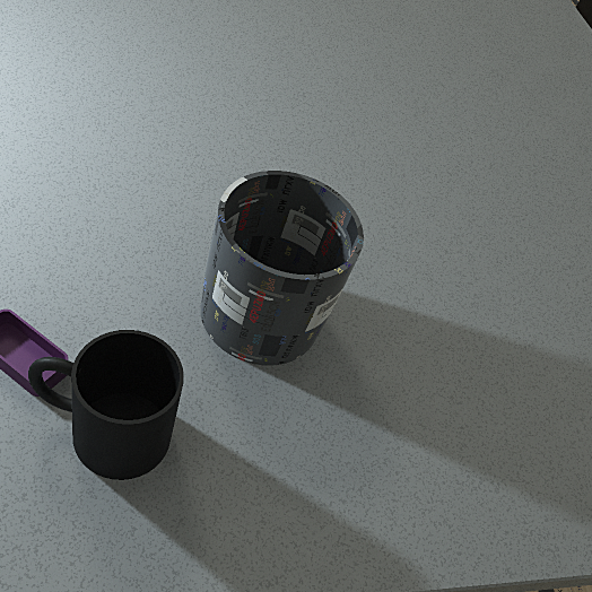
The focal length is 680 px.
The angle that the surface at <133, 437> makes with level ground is 90 deg.
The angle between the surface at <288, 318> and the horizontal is 89 deg.
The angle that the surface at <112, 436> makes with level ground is 90 deg.
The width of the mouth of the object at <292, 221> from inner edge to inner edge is 113 mm.
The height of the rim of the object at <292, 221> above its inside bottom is 121 mm.
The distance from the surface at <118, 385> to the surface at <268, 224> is 204 mm.
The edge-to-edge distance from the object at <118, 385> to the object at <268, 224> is 80 mm.
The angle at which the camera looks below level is 49 deg.
